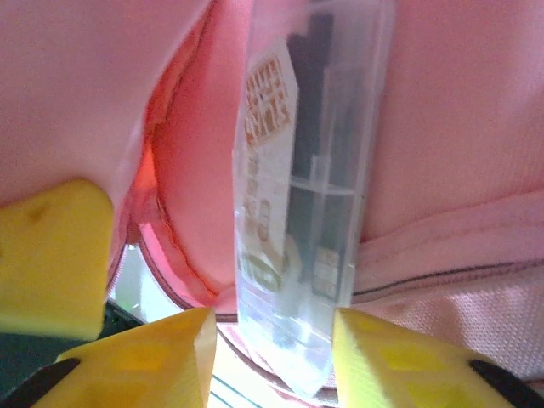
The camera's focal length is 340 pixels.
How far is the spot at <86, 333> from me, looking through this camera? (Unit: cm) Its depth is about 8.3 cm.
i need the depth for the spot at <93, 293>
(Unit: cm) Maybe 8.6 cm.
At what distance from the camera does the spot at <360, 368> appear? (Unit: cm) 6.7 cm.
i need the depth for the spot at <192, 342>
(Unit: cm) Around 7.1 cm.
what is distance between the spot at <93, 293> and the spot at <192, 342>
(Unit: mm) Straight line: 34 mm.
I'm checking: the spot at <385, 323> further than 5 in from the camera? No.
